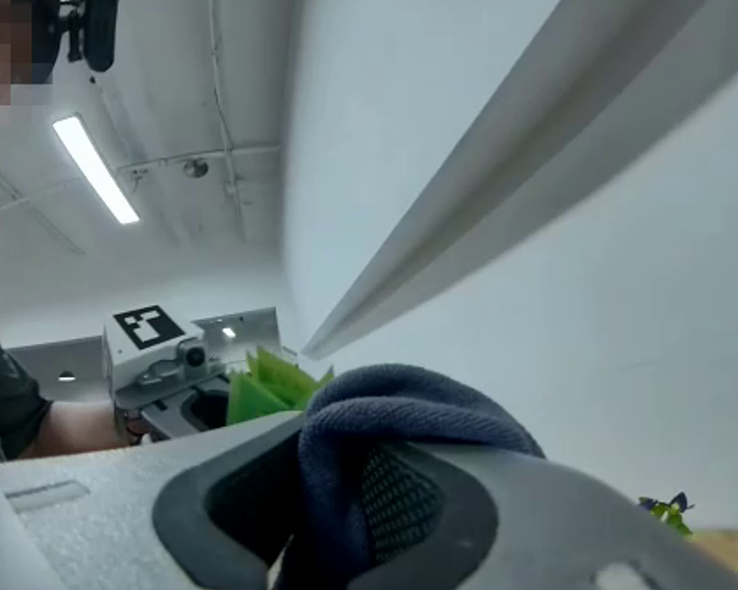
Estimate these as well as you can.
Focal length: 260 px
Question: The cloth seen at (x=383, y=431) is how far from the camera? Use m.
Answer: Around 0.075 metres

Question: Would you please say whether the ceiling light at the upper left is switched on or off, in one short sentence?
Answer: The ceiling light is switched on.

Question: Can you see whether pixel (x=287, y=115) or pixel (x=389, y=376) is farther from the camera?
Answer: Pixel (x=287, y=115)

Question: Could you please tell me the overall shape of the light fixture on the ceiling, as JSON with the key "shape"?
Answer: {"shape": "rectangular"}

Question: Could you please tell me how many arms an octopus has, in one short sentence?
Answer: An octopus has eight arms.

Question: From where this photo was taken, how far away is pixel (x=324, y=132)? Use m.
Answer: Around 0.978 metres

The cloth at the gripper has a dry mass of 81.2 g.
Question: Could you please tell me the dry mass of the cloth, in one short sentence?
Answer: The cloth has a dry mass of 81.2 g.

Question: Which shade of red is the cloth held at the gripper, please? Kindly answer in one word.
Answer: Navy

